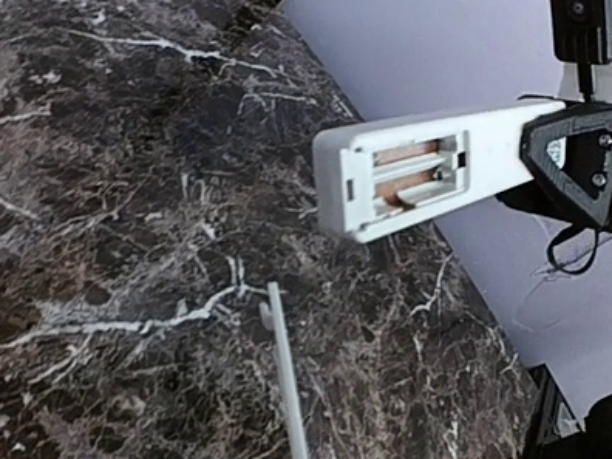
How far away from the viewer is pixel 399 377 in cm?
45.4

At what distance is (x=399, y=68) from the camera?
76.2cm

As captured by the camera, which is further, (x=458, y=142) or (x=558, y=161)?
(x=558, y=161)

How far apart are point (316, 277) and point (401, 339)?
11.1cm

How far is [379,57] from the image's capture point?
0.773 metres

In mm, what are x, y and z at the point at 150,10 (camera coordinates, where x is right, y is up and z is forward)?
(-154, 221, 487)

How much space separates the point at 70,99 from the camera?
0.349 metres

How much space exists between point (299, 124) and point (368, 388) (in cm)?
29.6

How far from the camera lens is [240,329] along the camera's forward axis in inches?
13.89

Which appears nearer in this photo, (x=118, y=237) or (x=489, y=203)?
(x=118, y=237)

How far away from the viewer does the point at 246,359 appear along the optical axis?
1.121ft

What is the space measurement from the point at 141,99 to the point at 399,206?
295 mm

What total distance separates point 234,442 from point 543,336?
60.0 cm

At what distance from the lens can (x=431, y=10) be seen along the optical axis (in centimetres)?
71.6

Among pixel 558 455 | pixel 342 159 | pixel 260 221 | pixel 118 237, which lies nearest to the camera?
pixel 342 159

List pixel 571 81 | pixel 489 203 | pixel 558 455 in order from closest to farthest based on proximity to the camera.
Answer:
pixel 571 81, pixel 558 455, pixel 489 203

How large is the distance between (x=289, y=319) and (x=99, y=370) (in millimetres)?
164

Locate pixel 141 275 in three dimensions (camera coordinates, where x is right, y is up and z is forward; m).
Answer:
(-0.102, -0.028, 0.317)

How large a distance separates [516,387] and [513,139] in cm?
51.3

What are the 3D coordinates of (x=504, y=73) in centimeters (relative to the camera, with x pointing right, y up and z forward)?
(27.7, 22.0, 68.7)

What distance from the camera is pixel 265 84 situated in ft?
1.857

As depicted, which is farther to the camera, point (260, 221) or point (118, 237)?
point (260, 221)

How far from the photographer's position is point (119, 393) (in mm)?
263
